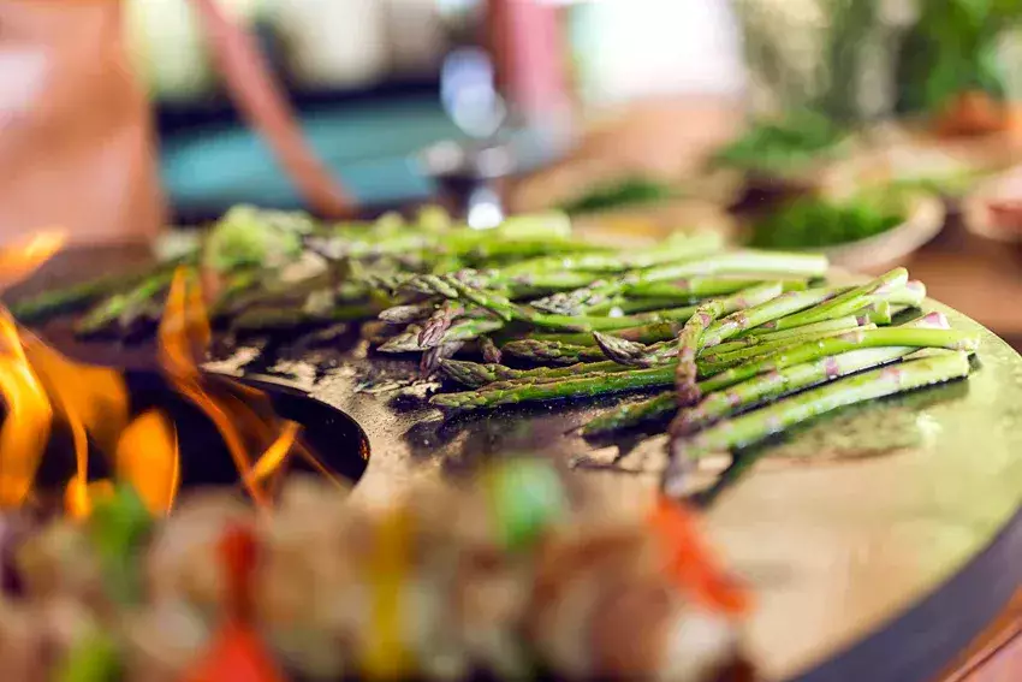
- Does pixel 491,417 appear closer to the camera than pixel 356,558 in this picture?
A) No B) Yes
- A)
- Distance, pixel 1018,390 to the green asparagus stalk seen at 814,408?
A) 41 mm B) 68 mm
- B)
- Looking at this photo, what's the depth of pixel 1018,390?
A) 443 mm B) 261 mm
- A)
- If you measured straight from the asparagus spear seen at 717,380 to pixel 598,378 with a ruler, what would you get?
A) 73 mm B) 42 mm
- B)
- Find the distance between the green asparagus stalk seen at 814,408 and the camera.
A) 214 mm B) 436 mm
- B)
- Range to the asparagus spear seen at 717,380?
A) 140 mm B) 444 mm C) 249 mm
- B)
